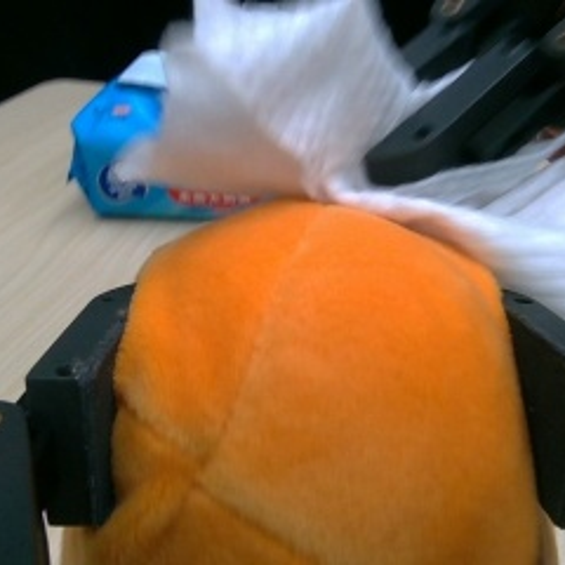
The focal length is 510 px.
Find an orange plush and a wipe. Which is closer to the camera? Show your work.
Orange plush: pixel (321, 429), depth: about 6.5 cm
Wipe: pixel (293, 85), depth: about 8.7 cm
Compare the depths: 6.5 < 8.7
Closer: orange plush
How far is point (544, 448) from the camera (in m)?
0.074
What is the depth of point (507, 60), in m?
0.106
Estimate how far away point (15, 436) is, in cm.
6.1
